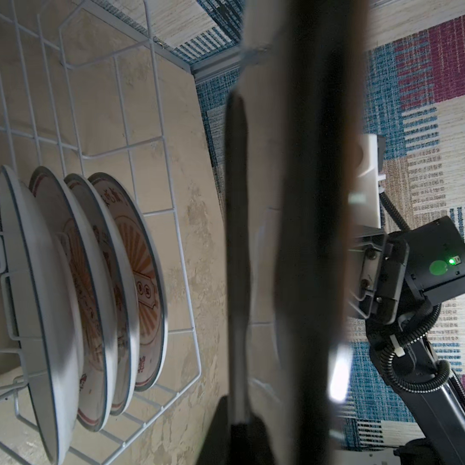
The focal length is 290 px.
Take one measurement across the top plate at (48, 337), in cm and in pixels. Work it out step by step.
True span ≈ 15.3 cm
Opposite edges: (28, 190), (63, 460)
Span in the image = √((63 − 28)² + (460 − 190)²) = 272 px
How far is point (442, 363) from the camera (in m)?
0.310
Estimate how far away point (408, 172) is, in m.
0.616
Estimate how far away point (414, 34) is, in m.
0.567
